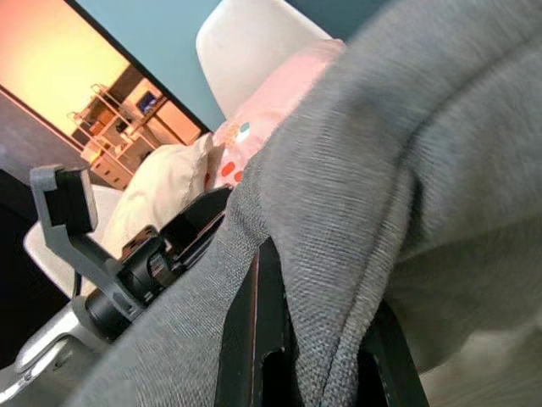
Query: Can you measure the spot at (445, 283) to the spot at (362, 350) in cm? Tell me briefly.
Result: Somewhere around 4.2 centimetres.
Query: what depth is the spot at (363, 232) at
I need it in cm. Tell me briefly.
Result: 6.6 centimetres, roughly.
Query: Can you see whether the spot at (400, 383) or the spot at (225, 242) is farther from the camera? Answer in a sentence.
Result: That would be the spot at (225, 242).
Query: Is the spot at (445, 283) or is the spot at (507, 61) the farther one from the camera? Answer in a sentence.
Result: The spot at (445, 283), it's more distant.
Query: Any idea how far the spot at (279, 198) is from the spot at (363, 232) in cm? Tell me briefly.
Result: Close to 2.1 centimetres.
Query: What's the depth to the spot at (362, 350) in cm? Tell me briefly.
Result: Roughly 6.4 centimetres.
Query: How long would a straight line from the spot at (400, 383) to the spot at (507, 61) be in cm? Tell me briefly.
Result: Estimated: 6.3 centimetres.
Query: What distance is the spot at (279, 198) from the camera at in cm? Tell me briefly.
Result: Looks like 7.9 centimetres.
